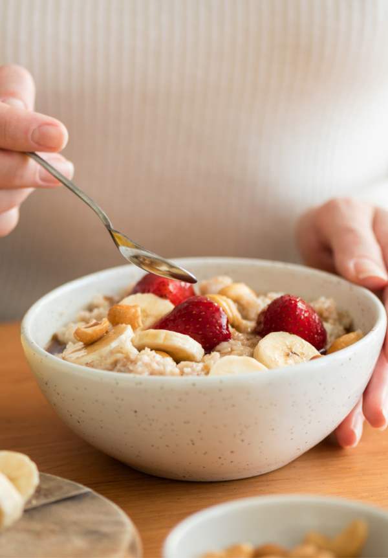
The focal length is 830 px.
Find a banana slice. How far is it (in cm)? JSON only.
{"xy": [101, 347], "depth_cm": 33.2}
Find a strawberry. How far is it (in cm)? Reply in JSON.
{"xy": [198, 322], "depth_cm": 34.5}
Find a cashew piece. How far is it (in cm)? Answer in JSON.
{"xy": [233, 313], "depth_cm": 37.1}
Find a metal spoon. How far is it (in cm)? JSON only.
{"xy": [119, 238], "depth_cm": 39.0}
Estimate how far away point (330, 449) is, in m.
0.348
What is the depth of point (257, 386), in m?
0.291
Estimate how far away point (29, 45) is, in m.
0.503
